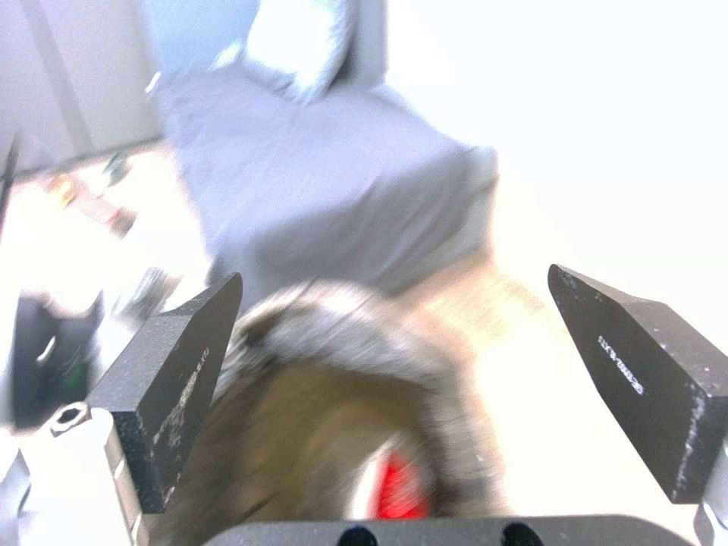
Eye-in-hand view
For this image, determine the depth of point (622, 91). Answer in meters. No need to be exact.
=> The depth is 0.63 meters.
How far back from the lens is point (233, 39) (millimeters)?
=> 1551 millimeters from the camera.
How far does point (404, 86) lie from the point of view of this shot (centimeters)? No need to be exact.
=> Somewhere near 109 centimeters.
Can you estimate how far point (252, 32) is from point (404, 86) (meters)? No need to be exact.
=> Best guess: 0.63 meters.
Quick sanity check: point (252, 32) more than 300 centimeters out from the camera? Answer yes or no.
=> No
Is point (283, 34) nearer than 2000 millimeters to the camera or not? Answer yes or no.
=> Yes
